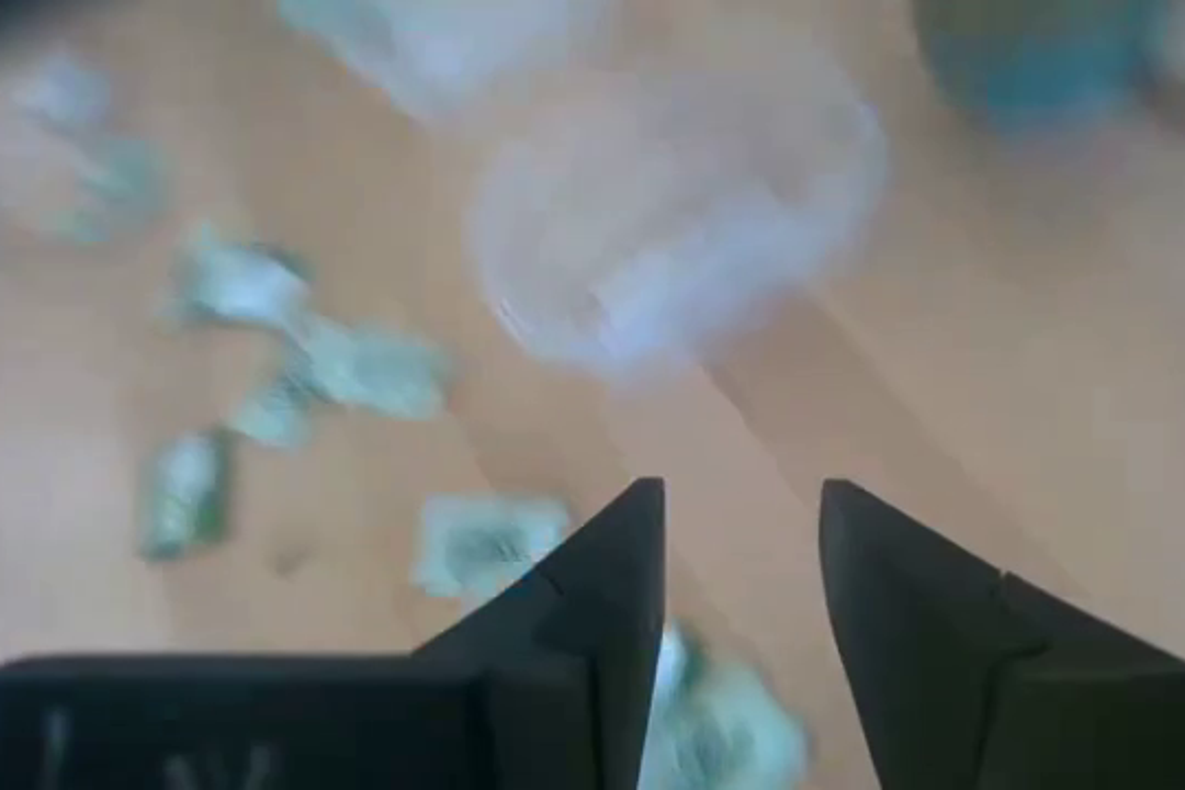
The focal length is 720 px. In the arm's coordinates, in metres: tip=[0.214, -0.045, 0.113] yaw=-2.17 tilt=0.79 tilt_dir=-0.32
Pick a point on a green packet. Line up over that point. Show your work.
Green packet: at (192, 464)
Where the gripper would land: (814, 604)
Offset right in the picture ≈ -0.257 m
Offset up in the picture ≈ 0.063 m
Picture right, in the arm's axes = (cos(yaw), sin(yaw)) = (cos(-2.17), sin(-2.17)) = (-0.564, -0.826)
Picture up, in the arm's axes = (-sin(yaw), cos(yaw)) = (0.826, -0.564)
Move = offset right · picture right + offset up · picture up = -0.257 · (-0.564, -0.826) + 0.063 · (0.826, -0.564) = (0.197, 0.177) m
New position = tip + move = (0.214, -0.045) + (0.197, 0.177) = (0.411, 0.132) m
Length of the move = √(0.197² + 0.177²) = 0.265 m
Lined up before the move (within 0.02 m)? 0.265 ≥ 0.02, so no
